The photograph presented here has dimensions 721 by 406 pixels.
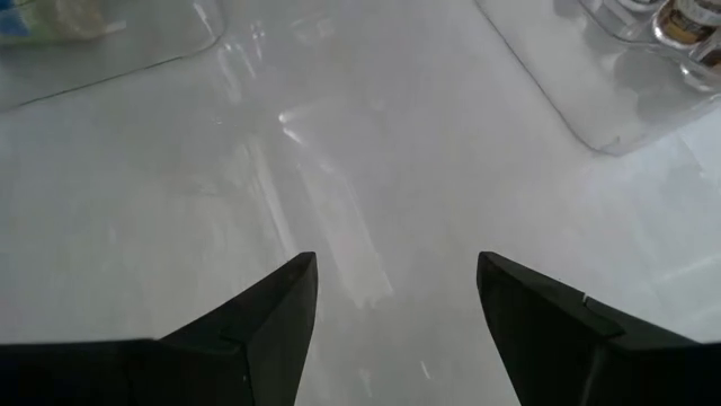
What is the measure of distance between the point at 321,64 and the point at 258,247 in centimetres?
15.9

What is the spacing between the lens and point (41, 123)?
0.307m

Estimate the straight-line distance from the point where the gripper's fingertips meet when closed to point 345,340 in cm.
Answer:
15.2

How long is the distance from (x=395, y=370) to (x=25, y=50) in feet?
1.398

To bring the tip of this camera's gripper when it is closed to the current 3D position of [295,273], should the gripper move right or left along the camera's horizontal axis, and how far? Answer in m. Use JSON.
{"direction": "left", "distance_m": 0.028}

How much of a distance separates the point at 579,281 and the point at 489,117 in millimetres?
133

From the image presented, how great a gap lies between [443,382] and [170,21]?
0.375m

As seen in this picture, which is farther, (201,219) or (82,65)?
(82,65)

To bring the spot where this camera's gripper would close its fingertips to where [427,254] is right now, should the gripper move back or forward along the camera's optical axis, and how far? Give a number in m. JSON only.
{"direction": "forward", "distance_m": 0.145}

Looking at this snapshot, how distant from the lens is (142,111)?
0.304 metres

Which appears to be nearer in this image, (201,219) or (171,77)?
(201,219)

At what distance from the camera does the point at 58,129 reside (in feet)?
0.998

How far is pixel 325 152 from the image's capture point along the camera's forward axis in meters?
0.281

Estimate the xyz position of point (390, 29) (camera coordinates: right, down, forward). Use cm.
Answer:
(1.9, -15.0, 31.1)

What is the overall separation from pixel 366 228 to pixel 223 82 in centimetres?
17.6

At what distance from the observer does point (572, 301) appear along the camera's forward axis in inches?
2.83

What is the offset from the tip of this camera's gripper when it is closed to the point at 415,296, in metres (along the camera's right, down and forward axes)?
(0.021, 0.043, 0.137)

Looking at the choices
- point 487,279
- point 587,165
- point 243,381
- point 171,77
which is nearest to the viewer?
point 243,381

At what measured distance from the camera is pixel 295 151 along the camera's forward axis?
0.283 m

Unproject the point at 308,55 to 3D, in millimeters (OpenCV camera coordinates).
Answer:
(-51, -127, 309)

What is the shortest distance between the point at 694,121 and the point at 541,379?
301 millimetres

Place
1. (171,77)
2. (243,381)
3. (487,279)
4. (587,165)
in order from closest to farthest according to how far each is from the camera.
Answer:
1. (243,381)
2. (487,279)
3. (587,165)
4. (171,77)

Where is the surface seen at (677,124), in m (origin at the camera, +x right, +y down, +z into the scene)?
(0.231, -0.060, 0.269)

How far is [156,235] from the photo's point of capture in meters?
0.271

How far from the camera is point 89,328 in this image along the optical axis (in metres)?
0.254

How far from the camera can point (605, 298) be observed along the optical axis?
0.782 feet

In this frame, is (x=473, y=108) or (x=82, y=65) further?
(x=82, y=65)
